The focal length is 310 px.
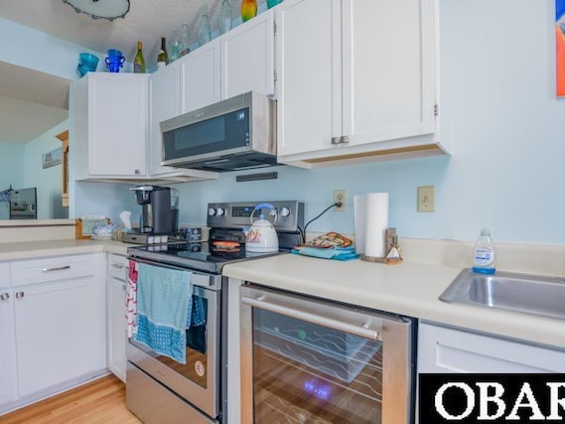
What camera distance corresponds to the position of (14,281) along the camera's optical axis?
1.60 m

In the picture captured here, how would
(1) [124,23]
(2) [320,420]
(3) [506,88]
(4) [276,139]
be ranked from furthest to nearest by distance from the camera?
1. (1) [124,23]
2. (4) [276,139]
3. (3) [506,88]
4. (2) [320,420]

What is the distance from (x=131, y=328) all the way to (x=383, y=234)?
1327 millimetres

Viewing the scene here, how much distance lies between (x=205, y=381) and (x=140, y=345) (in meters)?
0.54

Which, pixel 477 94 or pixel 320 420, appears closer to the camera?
pixel 320 420

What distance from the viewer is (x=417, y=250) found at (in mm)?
1353

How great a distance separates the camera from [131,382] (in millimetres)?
1635

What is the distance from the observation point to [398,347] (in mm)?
793

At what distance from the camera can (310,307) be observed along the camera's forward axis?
956 millimetres

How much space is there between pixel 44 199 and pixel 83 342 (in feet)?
15.6

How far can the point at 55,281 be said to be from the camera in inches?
69.0

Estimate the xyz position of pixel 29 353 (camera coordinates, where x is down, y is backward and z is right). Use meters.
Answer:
(0.80, -1.66, -1.42)

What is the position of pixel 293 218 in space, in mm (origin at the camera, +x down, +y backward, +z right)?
(38, -1689, 57)

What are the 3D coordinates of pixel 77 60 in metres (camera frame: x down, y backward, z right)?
(-1.22, -2.41, -1.65)

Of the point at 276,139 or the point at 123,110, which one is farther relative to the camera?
the point at 123,110

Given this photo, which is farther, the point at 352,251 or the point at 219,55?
the point at 219,55

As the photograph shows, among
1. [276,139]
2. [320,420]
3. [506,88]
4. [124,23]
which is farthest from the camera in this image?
[124,23]

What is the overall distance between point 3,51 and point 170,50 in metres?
1.11

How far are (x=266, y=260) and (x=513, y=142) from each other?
105 cm

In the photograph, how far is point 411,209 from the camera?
1.40 metres

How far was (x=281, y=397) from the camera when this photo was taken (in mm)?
1121

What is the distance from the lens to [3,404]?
62.1 inches

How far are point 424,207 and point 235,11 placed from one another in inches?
68.4
